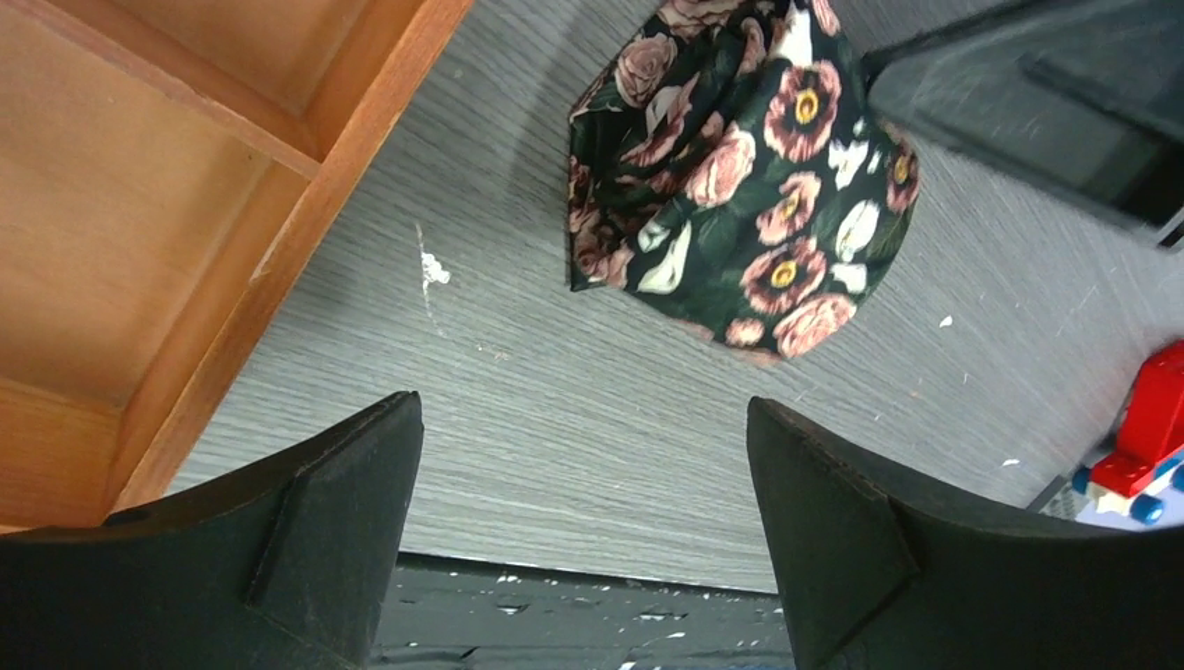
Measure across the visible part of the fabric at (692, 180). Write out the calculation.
Actual span ≈ 9.7 cm
Edge pixels: (570, 180), (918, 180)
Span in the image = 918 - 570 = 348 px
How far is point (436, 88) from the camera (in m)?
0.150
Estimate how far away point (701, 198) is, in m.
0.139
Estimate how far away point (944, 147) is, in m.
0.161
